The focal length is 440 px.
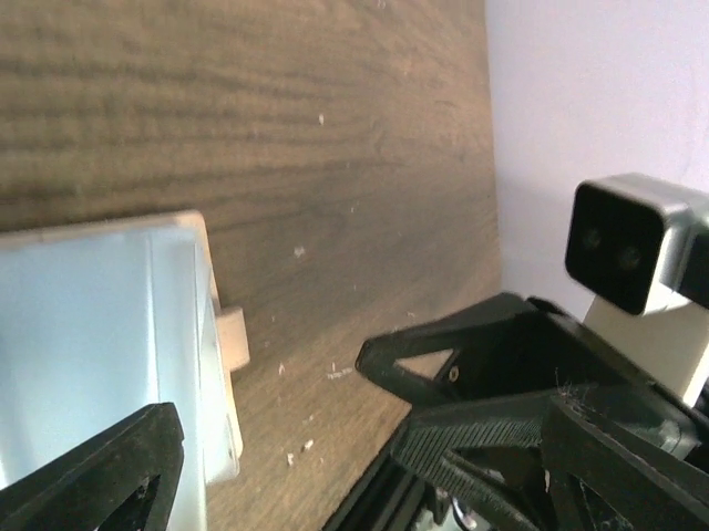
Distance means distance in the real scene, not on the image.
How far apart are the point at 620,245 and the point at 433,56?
1.042 ft

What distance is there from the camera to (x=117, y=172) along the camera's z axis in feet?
0.467

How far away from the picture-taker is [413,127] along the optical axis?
364mm

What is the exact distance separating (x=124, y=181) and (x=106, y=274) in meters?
0.036

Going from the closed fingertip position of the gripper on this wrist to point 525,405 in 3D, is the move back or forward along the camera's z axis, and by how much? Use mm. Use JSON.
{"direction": "forward", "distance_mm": 37}

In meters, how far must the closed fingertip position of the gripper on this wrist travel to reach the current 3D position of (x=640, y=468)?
0.052

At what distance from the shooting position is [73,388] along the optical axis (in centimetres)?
12.0

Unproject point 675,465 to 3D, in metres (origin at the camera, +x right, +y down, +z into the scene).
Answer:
(0.046, 0.029, 0.063)

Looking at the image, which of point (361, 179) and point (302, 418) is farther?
point (361, 179)

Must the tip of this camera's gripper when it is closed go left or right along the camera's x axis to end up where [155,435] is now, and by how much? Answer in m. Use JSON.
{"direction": "left", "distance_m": 0.042}

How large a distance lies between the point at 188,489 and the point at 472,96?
0.505 metres

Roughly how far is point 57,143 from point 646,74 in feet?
2.182

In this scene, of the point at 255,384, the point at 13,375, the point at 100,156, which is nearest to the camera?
the point at 13,375

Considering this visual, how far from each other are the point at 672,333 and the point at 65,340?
0.198 m

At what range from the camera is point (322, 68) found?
0.808ft

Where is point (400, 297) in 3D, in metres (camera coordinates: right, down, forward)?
(0.032, 0.022, 0.339)

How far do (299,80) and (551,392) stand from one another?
7.46 inches

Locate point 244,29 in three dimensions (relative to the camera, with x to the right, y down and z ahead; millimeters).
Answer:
(-51, -108, 193)

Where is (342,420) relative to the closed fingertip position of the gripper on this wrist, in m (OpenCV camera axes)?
(-0.011, 0.058, 0.170)

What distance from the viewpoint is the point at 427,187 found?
1.278 ft

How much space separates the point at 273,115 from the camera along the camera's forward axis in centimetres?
21.0

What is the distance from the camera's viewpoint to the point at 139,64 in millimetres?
149

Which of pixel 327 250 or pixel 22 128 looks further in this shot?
pixel 327 250

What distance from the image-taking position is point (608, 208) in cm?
15.2

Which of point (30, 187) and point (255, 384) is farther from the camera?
point (255, 384)

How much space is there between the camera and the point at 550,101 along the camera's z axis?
2.008ft

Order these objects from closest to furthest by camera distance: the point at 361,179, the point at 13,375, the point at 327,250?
the point at 13,375
the point at 327,250
the point at 361,179
